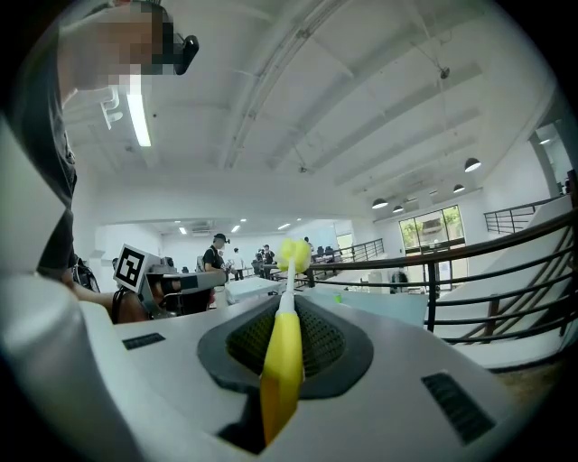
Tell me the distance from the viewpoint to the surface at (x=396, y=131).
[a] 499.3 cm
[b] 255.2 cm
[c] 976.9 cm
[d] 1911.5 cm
[b]
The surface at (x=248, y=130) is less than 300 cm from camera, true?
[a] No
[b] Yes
[b]
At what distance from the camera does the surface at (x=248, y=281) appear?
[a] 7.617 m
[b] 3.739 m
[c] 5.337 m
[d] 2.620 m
[d]
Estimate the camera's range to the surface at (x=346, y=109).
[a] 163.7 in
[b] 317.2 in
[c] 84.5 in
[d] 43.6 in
[c]
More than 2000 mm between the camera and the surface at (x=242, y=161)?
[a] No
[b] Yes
[b]
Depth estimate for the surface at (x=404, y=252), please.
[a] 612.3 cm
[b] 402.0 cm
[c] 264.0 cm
[a]
